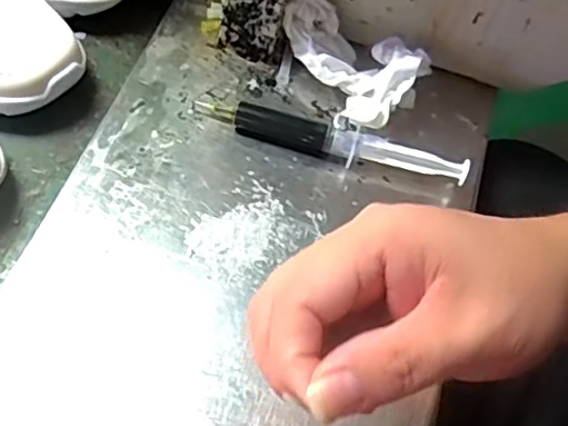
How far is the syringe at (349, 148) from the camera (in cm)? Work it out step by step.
Edge pixels: (193, 108), (466, 176)
Real size: about 17.6 cm
Size in the image = sqrt((466 - 193)^2 + (176 - 108)^2) = 281 px
Focal length: about 640 px
Depth = focal length * real size / size in the image = 640 * 17.6 / 281 = 40.1 cm
